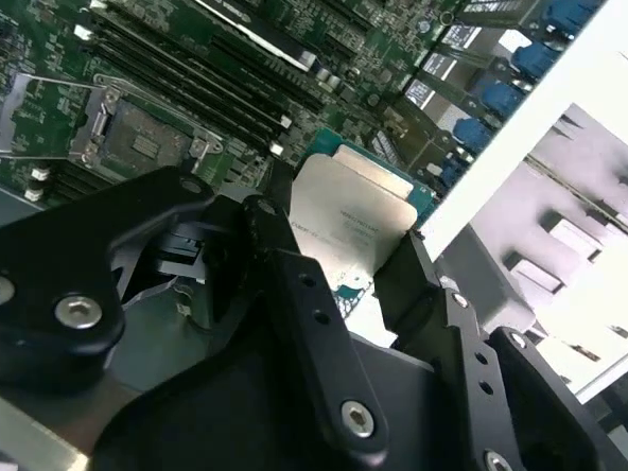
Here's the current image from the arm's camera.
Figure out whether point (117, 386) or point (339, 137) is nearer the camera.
point (117, 386)
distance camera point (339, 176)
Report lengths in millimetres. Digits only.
135
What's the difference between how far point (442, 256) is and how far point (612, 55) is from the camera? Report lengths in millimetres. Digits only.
207
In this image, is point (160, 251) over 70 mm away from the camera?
Yes.
